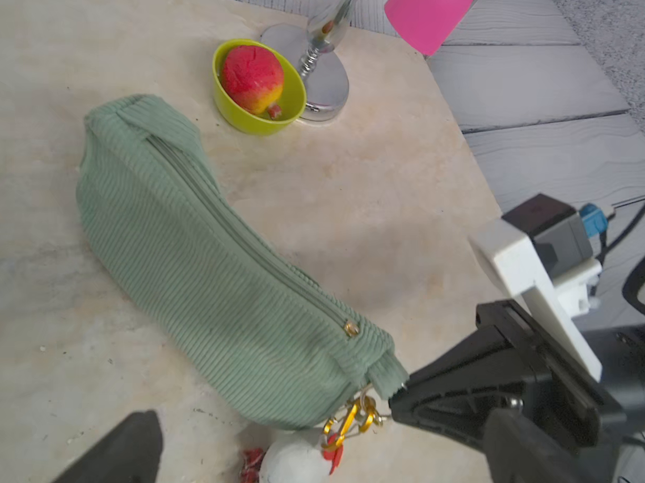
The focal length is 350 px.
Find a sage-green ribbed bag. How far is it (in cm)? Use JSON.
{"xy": [253, 321], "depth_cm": 24.4}
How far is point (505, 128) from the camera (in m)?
0.660
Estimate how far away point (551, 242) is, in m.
0.167
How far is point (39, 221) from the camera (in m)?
0.285
